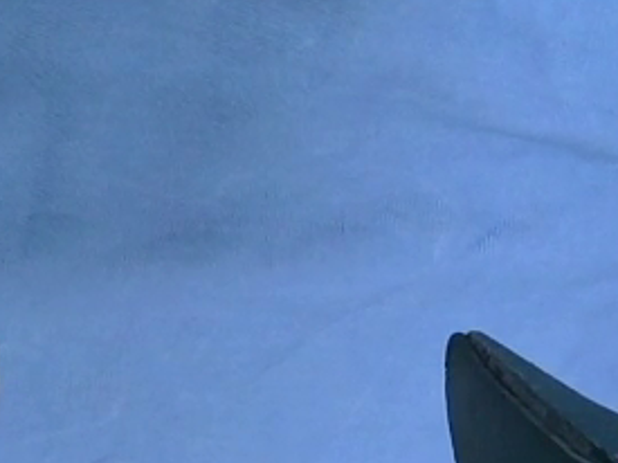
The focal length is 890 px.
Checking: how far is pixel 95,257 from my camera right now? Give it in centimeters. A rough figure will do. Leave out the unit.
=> 22
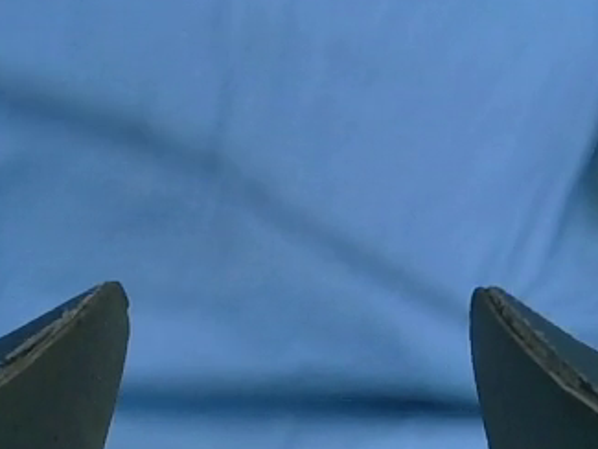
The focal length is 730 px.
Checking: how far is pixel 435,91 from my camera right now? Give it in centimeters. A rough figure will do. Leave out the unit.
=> 35
